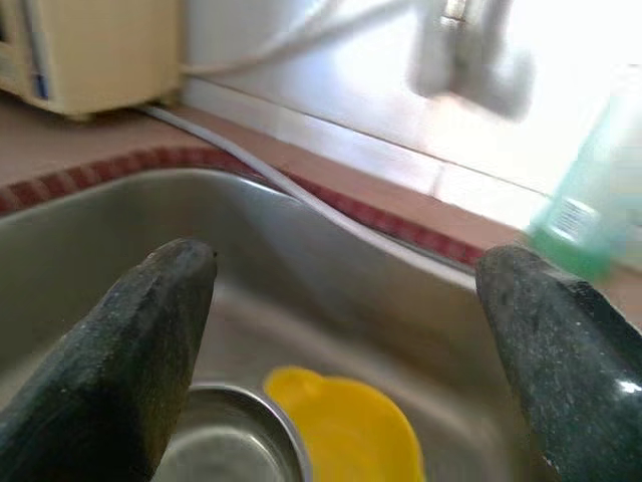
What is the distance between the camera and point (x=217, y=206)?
About 373 mm
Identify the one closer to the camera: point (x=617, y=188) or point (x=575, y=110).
Point (x=617, y=188)
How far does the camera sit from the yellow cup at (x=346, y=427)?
About 301 mm
